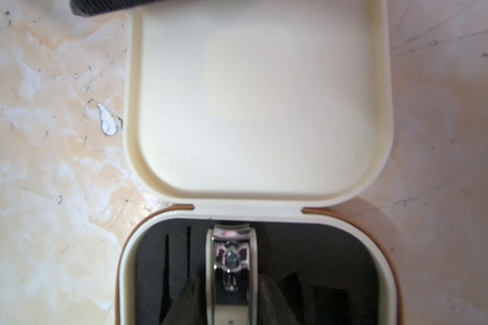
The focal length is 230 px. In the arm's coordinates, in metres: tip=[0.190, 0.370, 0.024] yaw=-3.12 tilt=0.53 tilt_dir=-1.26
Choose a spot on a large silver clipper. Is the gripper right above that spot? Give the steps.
Large silver clipper: pixel (231, 259)
Where the gripper would land: (224, 299)
Error right in the image ≈ 0.002 m
Error up in the image ≈ 0.017 m
Image right, in the arm's axes = (cos(yaw), sin(yaw)) = (cos(-3.12), sin(-3.12)) = (-1.000, -0.022)
Image up, in the arm's axes = (-sin(yaw), cos(yaw)) = (0.022, -1.000)
Move = error right * image right + error up * image up = 0.002 * (-1.000, -0.022) + 0.017 * (0.022, -1.000) = (-0.002, -0.017) m
New position = tip + move = (0.190, 0.370) + (-0.002, -0.017) = (0.188, 0.353) m
Length of the move = sqrt((-0.002)^2 + (-0.017)^2) = 0.017 m
Lined up (within 0.02 m)? 0.017 < 0.02, so yes
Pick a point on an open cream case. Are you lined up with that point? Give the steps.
Open cream case: pixel (258, 104)
Where the gripper would land: (224, 299)
Error right in the image ≈ 0.013 m
Error up in the image ≈ 0.077 m
Image right, in the arm's axes = (cos(yaw), sin(yaw)) = (cos(-3.12), sin(-3.12)) = (-1.000, -0.022)
Image up, in the arm's axes = (-sin(yaw), cos(yaw)) = (0.022, -1.000)
Move = error right * image right + error up * image up = 0.013 * (-1.000, -0.022) + 0.077 * (0.022, -1.000) = (-0.011, -0.077) m
New position = tip + move = (0.190, 0.370) + (-0.011, -0.077) = (0.179, 0.293) m
Length of the move = sqrt((-0.011)^2 + (-0.077)^2) = 0.078 m
Lined up (within 0.02 m)? 0.078 >= 0.02, so no
